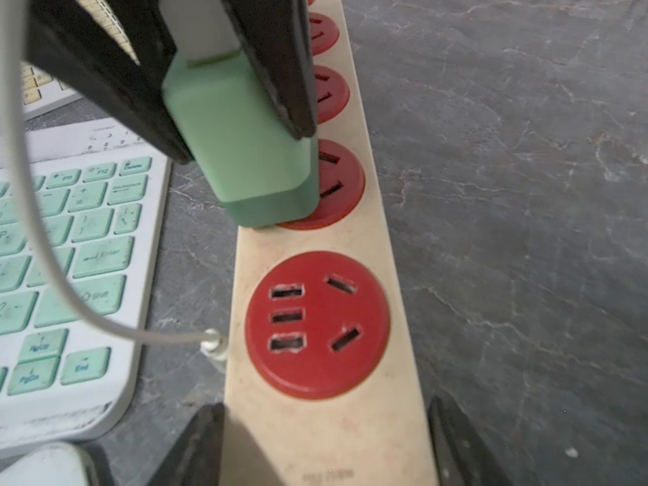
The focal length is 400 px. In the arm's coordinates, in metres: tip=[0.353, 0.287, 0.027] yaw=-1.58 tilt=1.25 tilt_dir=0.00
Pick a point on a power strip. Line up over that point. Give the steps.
Power strip: pixel (326, 482)
Going straight down, the gripper lands at: (331, 422)
Error right in the picture ≈ 0.000 m
Error up in the picture ≈ -0.013 m
Picture right, in the arm's axes = (cos(yaw), sin(yaw)) = (cos(-1.58), sin(-1.58)) = (-0.009, -1.000)
Picture up, in the arm's axes = (-sin(yaw), cos(yaw)) = (1.000, -0.009)
Move = error right · picture right + error up · picture up = 0.000 · (-0.009, -1.000) + (-0.013) · (1.000, -0.009) = (-0.013, 0.000) m
Goal = tip + move = (0.353, 0.287) + (-0.013, 0.000) = (0.340, 0.287) m
Length of the move = √((-0.013)² + 0.000²) = 0.013 m
Lined up before moving (within 0.02 m)? 0.013 < 0.02, so yes
